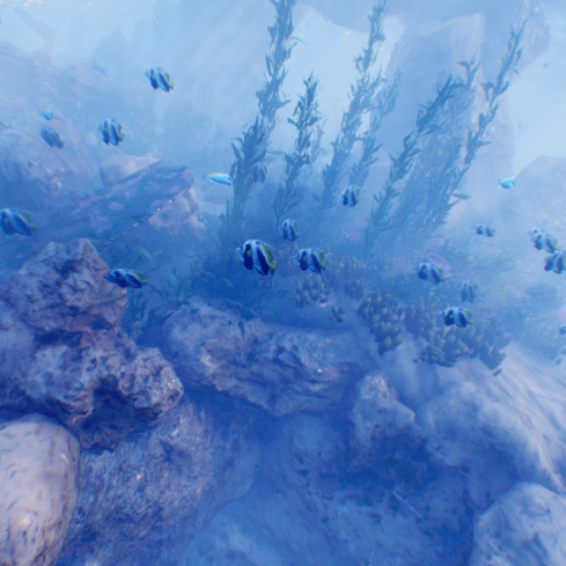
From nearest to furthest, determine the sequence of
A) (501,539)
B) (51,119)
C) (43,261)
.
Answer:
(43,261) < (501,539) < (51,119)

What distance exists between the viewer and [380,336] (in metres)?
9.50

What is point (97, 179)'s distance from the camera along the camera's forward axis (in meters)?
15.1

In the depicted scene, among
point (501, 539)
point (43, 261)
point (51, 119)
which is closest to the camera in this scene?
point (43, 261)

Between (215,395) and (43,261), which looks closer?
(43,261)

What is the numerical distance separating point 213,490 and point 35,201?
9507mm

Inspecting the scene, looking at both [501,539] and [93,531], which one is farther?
[501,539]

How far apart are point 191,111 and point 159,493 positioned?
20896 mm

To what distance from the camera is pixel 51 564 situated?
4396 millimetres

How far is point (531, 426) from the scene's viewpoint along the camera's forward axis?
8.60 m

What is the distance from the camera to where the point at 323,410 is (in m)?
9.45

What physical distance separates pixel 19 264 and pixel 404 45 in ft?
72.2

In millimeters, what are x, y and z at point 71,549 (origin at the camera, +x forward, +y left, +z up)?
(6332, 3516, -4380)

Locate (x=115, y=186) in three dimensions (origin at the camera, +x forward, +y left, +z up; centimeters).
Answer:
(993, 462, 266)

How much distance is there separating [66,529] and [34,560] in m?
0.54

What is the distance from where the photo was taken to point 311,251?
260 inches

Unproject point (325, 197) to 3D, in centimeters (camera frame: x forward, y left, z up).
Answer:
(1260, -145, 298)

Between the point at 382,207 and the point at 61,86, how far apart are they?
1693 centimetres

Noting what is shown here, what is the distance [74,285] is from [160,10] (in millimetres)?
34264

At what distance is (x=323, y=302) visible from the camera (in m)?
10.4

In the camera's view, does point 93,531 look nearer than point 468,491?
Yes

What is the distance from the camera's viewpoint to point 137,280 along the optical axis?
245 inches

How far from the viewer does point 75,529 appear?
249 inches
